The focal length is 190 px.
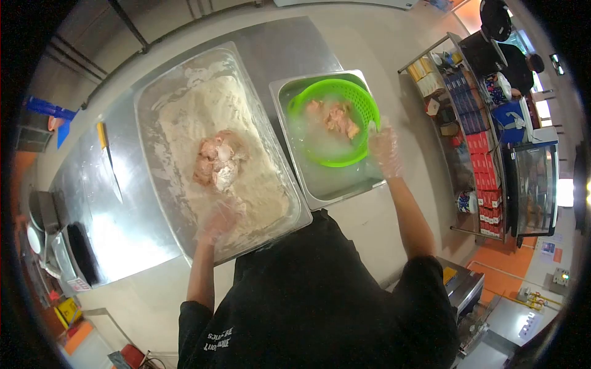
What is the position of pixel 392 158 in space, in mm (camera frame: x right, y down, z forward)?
(202, -64, 373)

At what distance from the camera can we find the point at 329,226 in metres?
0.45

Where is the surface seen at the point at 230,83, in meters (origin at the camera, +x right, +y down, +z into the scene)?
(-0.221, -0.332, 0.508)

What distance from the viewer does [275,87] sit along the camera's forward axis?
40.3 centimetres

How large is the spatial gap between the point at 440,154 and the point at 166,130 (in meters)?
2.13

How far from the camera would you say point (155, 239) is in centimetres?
47.0

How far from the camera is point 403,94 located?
148.9cm

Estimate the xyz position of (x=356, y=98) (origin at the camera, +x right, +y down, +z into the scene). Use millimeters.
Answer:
(157, -249, 468)

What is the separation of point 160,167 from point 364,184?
0.54 m

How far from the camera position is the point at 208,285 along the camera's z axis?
33.4 cm

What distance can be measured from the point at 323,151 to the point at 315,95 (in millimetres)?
154

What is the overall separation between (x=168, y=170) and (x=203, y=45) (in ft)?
1.64

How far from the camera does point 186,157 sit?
1.642 feet

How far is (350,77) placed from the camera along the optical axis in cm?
42.8

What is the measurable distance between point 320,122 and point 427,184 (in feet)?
6.08

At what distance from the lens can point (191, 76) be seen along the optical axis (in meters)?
0.41

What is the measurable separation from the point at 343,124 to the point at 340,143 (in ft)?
0.18

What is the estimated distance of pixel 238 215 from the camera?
44.8 cm

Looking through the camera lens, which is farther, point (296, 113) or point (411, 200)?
point (296, 113)
